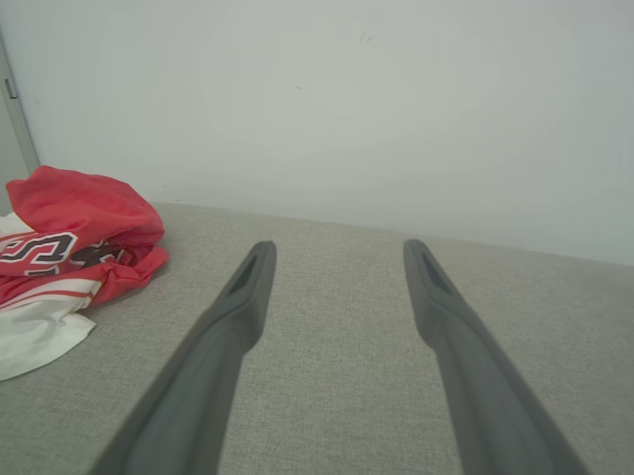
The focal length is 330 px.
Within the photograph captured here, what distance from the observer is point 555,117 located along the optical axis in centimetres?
52.8

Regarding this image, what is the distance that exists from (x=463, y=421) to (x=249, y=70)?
62.9 centimetres

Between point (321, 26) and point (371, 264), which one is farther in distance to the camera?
point (321, 26)

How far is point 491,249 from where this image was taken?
45.7cm

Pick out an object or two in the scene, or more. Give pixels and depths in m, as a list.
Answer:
- thin grey upright strip [10, 93]: 0.637 m

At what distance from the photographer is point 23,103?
2.183 feet

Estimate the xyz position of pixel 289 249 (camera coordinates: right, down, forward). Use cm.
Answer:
(-3.4, 1.4, 40.6)

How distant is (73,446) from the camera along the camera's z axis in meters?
0.204

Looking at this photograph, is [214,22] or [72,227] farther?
[214,22]

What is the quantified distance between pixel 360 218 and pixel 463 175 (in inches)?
8.81

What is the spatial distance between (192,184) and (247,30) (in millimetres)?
321

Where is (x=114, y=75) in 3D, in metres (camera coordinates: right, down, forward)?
(-0.374, -0.300, 0.613)

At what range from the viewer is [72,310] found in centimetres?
27.8

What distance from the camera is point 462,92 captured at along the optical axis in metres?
0.535

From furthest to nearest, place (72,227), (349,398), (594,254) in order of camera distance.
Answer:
(594,254), (72,227), (349,398)

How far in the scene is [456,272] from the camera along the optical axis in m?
0.384

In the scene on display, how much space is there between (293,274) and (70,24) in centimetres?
62.7

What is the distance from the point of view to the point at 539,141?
1.810ft
